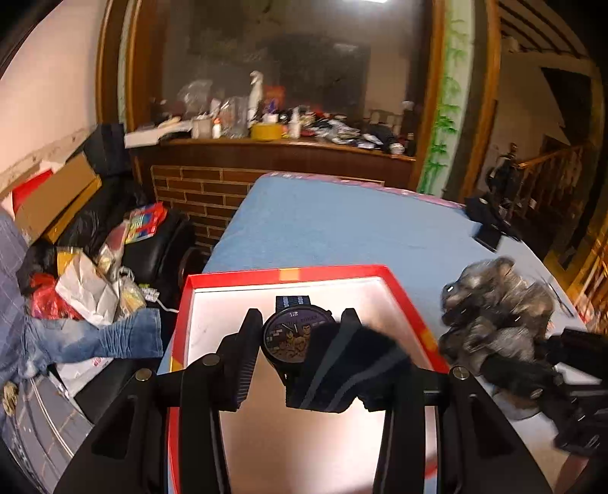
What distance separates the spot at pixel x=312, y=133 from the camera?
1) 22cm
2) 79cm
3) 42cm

2

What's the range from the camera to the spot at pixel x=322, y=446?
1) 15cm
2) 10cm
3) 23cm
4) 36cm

1

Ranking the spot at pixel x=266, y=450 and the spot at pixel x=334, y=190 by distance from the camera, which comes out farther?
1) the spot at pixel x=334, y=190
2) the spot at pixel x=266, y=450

1

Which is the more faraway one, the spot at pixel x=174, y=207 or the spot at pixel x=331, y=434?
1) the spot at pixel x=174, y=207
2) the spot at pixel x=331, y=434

1

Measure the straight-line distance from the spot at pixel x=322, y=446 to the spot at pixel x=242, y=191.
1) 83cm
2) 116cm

1

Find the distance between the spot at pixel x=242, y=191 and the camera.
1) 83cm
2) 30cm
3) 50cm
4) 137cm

1

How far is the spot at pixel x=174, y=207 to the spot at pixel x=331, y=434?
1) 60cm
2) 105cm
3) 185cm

2

